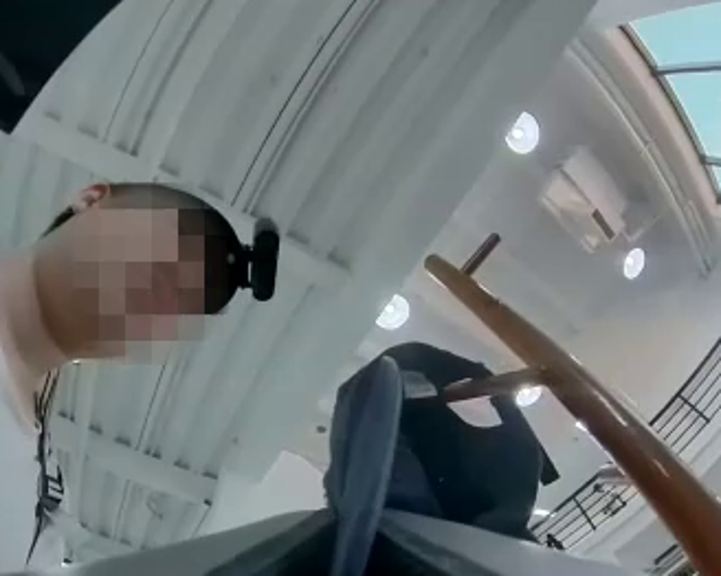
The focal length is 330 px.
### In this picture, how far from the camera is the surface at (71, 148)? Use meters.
1.402 m.

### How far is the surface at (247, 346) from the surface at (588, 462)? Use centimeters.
727.5 cm.

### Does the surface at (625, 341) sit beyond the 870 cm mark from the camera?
No.

